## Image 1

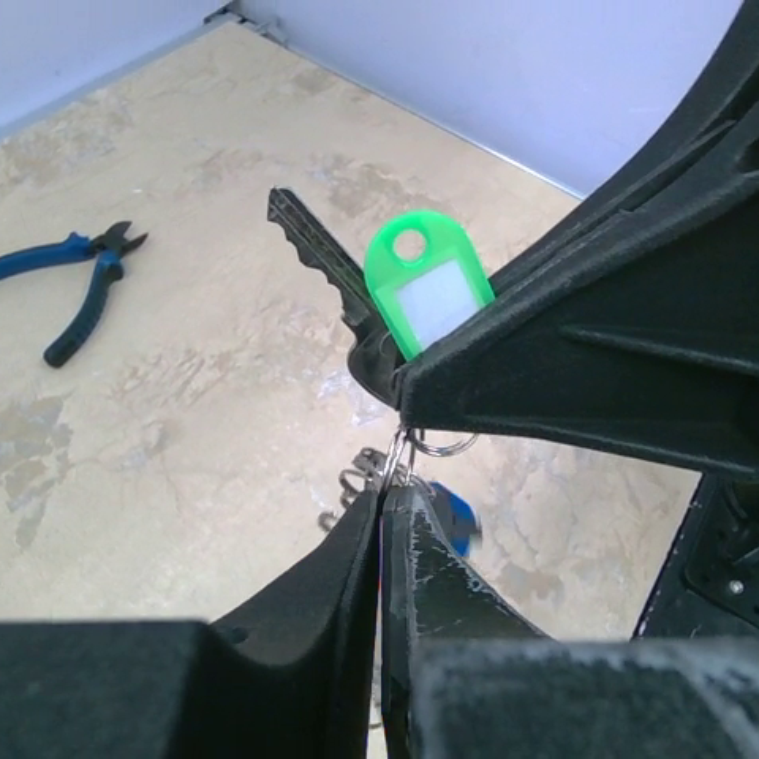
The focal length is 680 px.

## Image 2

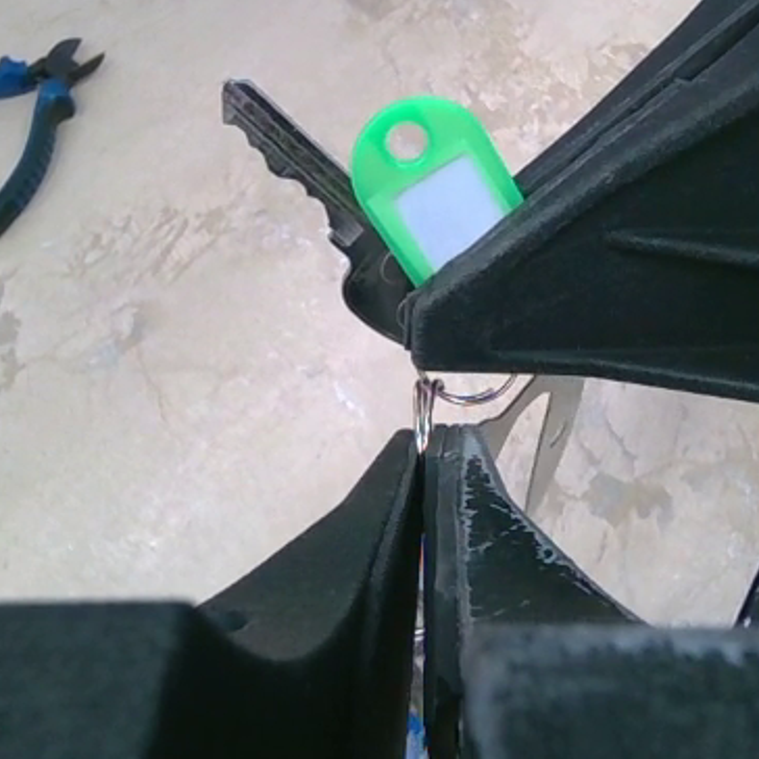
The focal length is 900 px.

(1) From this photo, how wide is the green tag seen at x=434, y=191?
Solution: ~2.3cm
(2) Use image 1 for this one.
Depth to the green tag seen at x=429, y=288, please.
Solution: ~13.6cm
